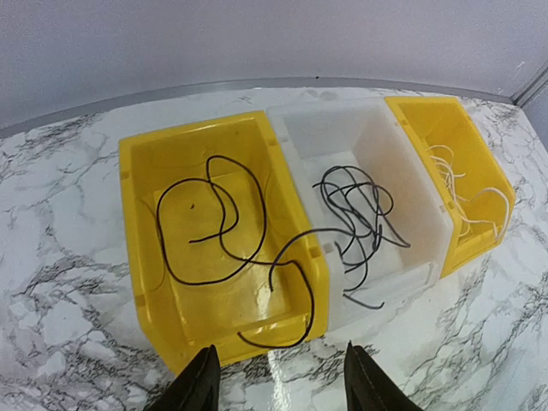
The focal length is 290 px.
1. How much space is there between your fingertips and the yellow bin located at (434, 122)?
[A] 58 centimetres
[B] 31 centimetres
B
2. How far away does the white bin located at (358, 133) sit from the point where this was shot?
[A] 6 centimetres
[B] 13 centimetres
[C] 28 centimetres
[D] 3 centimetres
C
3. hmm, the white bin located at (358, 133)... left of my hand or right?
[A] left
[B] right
B
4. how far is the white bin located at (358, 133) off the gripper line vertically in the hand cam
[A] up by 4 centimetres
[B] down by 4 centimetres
A
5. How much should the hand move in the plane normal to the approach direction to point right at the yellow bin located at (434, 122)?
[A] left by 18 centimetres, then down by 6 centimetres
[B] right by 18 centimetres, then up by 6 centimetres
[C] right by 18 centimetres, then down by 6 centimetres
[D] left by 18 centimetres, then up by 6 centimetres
B
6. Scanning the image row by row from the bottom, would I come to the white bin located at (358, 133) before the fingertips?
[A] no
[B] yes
A
